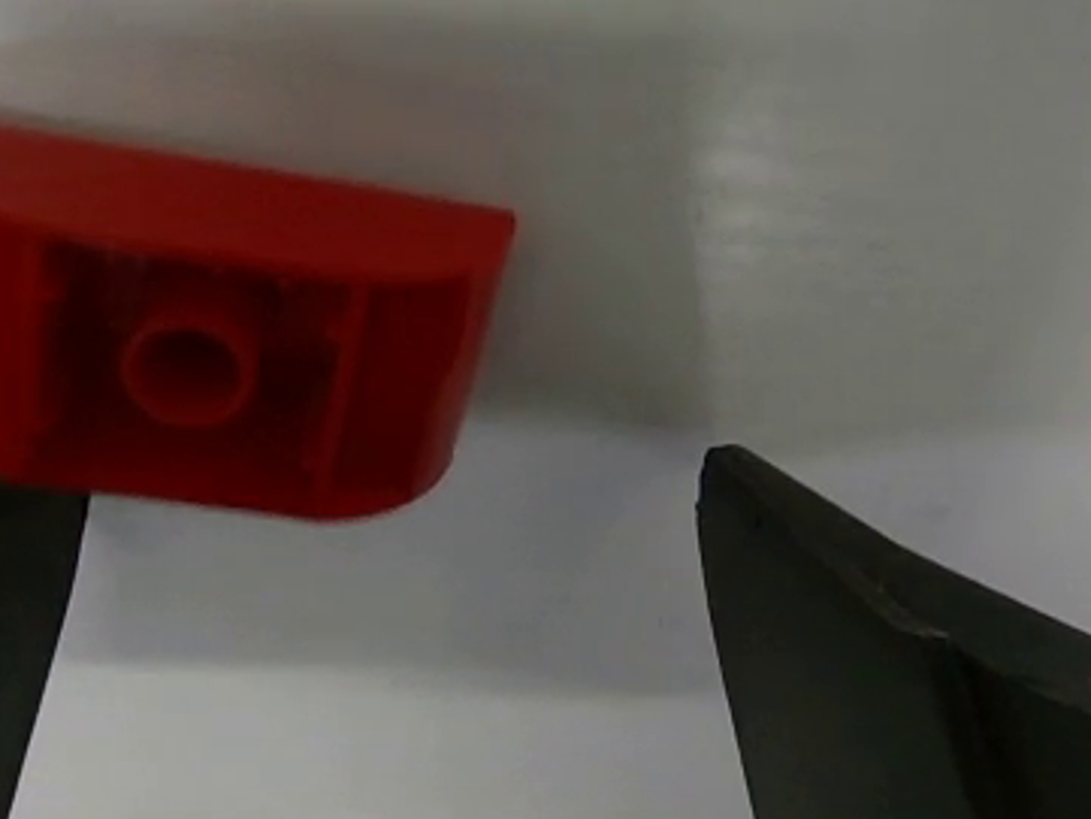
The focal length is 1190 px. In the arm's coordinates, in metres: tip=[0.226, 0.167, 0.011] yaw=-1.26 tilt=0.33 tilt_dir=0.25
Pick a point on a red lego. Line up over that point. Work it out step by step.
Red lego: pixel (146, 324)
Going straight down, the gripper lands at: (385, 466)
Offset right in the picture ≈ -0.022 m
Offset up in the picture ≈ 0.034 m
Picture right, in the arm's axes = (cos(yaw), sin(yaw)) = (cos(-1.26), sin(-1.26)) = (0.306, -0.952)
Picture up, in the arm's axes = (-sin(yaw), cos(yaw)) = (0.952, 0.306)
Move = offset right × picture right + offset up × picture up = -0.022 × (0.306, -0.952) + 0.034 × (0.952, 0.306) = (0.026, 0.031) m
New position = tip + move = (0.226, 0.167) + (0.026, 0.031) = (0.252, 0.198) m
Length of the move = √(0.026² + 0.031²) = 0.040 m
Lined up to begin with (within 0.02 m)? 0.040 ≥ 0.02, so no
